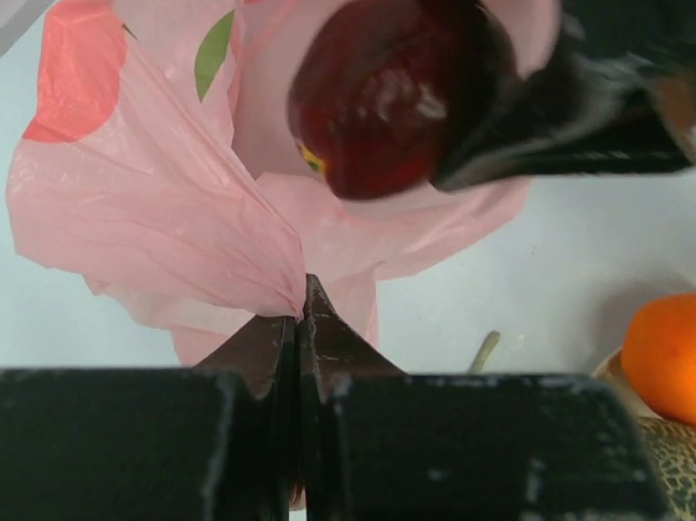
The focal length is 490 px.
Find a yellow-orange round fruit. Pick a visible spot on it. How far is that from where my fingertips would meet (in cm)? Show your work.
Where the fingertips would meet: at (297, 285), depth ≈ 14.9 cm
Yellow-orange round fruit: at (659, 352), depth ≈ 25.5 cm
Ahead = object depth − fingertip depth = 25.5 − 14.9 = 10.6 cm
Right of the fingertips ≈ 19.1 cm
Down from the fingertips ≈ 4.9 cm
Straight-line distance = √(ahead² + right² + down²) = √(10.6² + 19.1² + 4.9²) = 22.4 cm
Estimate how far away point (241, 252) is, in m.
0.133
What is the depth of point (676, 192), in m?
0.309
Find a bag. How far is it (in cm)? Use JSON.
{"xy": [163, 185], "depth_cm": 14.6}
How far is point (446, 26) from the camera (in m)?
0.166
